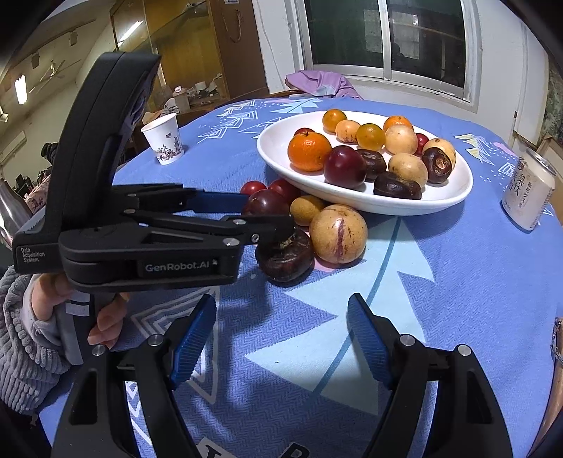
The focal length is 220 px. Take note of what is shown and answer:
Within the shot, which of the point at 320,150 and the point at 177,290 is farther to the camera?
the point at 320,150

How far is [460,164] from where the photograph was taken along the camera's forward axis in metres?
0.183

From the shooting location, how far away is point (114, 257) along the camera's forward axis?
0.061m

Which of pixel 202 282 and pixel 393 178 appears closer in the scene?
pixel 202 282

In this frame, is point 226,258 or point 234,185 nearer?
point 226,258

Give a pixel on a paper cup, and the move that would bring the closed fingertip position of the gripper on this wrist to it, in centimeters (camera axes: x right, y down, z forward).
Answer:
[163,138], offset (-21.2, -21.5, 18.2)

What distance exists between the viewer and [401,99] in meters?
0.944

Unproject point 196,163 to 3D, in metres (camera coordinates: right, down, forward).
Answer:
(-0.142, -0.126, 0.320)

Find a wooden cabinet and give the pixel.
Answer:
(183,46)

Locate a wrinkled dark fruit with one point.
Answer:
[285, 255]

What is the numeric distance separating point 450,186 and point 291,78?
1118 millimetres

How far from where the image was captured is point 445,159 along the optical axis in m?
0.173

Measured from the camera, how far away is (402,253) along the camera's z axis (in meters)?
0.155

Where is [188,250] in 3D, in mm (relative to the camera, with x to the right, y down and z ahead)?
(-37, 4, 79)

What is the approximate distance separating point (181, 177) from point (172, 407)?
31.4 cm

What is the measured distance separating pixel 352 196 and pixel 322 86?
105.9 cm

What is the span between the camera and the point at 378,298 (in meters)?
0.135

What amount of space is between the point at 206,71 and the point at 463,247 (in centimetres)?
175.7

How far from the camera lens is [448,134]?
306 mm

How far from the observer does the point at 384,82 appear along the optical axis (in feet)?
3.123
